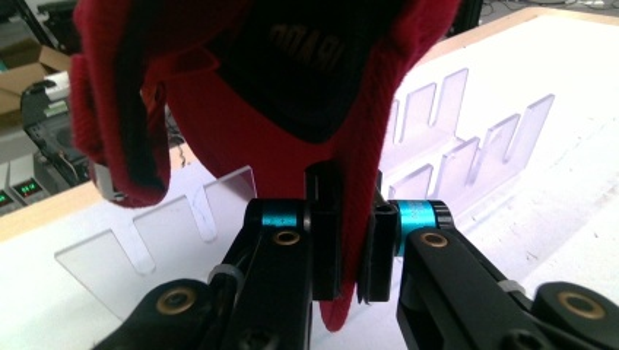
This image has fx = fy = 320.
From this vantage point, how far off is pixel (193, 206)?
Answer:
Around 17.6 cm.
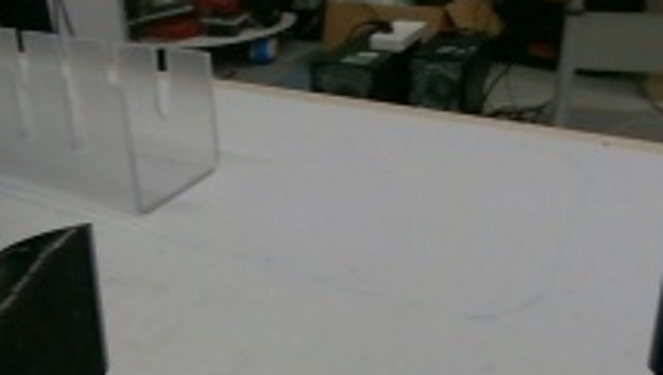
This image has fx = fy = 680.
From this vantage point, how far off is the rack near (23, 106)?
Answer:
Around 34.0 cm.
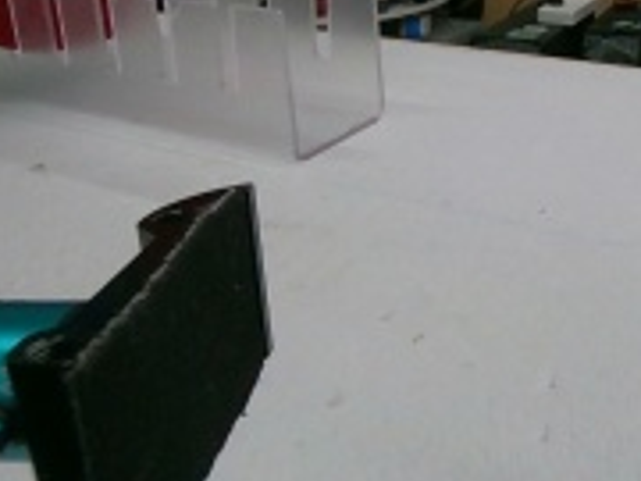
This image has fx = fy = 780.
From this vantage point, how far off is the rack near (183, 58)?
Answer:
Around 36.6 cm.
